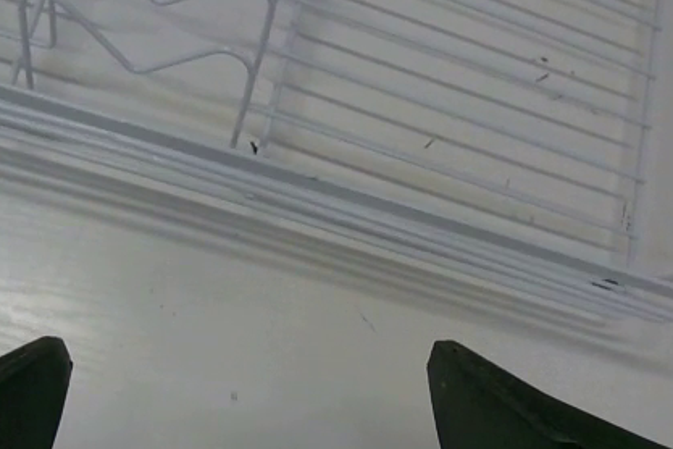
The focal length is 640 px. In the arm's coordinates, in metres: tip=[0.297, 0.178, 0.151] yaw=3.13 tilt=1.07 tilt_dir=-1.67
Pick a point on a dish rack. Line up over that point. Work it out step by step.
Dish rack: at (409, 76)
Going straight down, the gripper lands at: (212, 376)
Error right in the picture ≈ 0.098 m
Error up in the picture ≈ 0.154 m
Picture right, in the arm's axes = (cos(yaw), sin(yaw)) = (cos(3.13), sin(3.13)) = (-1.000, 0.012)
Picture up, in the arm's axes = (-sin(yaw), cos(yaw)) = (-0.012, -1.000)
Move = error right * picture right + error up * picture up = 0.098 * (-1.000, 0.012) + 0.154 * (-0.012, -1.000) = (-0.100, -0.153) m
New position = tip + move = (0.297, 0.178) + (-0.100, -0.153) = (0.197, 0.025) m
Length of the move = sqrt((-0.100)^2 + (-0.153)^2) = 0.183 m
Lined up before the move (within 0.02 m)? 0.183 >= 0.02, so no
